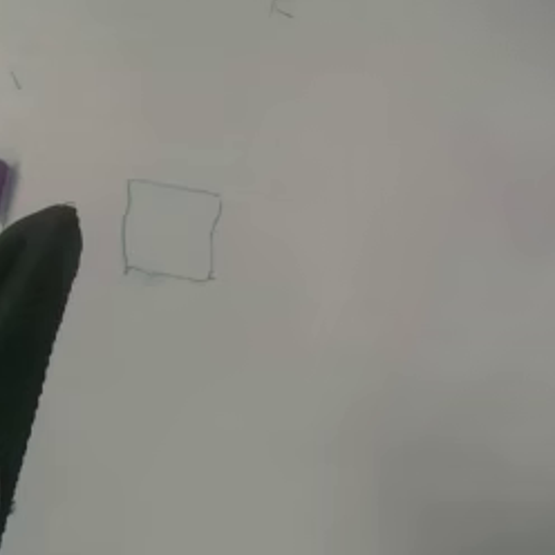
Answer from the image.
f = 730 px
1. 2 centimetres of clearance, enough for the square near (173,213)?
No.
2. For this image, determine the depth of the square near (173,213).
~38.6 centimetres.
